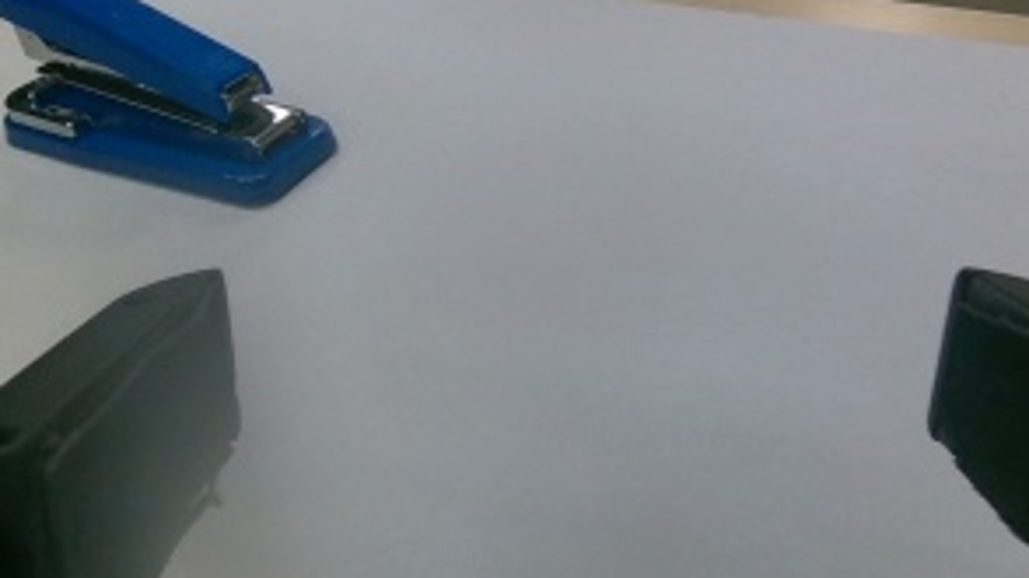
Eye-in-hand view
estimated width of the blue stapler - 6 cm
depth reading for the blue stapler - 27 cm
